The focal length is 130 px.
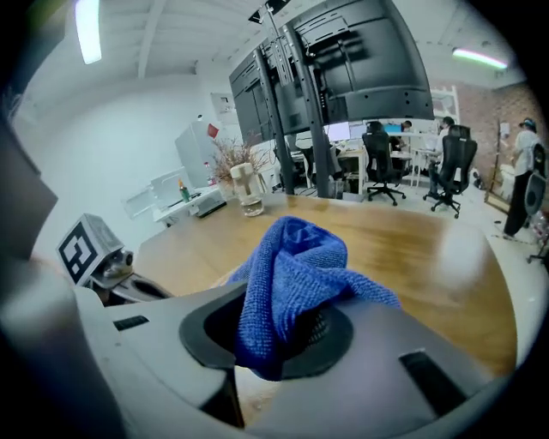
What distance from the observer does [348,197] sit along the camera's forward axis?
0.65 meters

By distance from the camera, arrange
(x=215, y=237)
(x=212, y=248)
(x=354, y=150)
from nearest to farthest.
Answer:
(x=212, y=248)
(x=215, y=237)
(x=354, y=150)

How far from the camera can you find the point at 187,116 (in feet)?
4.58

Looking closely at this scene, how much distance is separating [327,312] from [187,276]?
0.919 ft

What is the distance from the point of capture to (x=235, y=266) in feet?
0.78

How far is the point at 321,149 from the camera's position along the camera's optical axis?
476 millimetres

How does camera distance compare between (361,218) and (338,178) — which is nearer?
(361,218)

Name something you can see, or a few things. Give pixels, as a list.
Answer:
- cloth (286, 275)

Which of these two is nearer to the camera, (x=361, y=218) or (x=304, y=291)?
(x=304, y=291)

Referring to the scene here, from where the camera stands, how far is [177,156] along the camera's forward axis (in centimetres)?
146.0

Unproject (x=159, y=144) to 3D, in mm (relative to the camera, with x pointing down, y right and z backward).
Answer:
(-979, -1485, -1255)

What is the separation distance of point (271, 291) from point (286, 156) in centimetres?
66.7

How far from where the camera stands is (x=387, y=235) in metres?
0.20

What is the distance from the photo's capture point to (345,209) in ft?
1.05

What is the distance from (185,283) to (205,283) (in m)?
0.05

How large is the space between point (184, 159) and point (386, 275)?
2073mm

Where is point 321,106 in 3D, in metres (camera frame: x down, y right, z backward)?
(-0.482, 0.213, -0.436)

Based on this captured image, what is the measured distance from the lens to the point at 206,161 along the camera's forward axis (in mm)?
1352
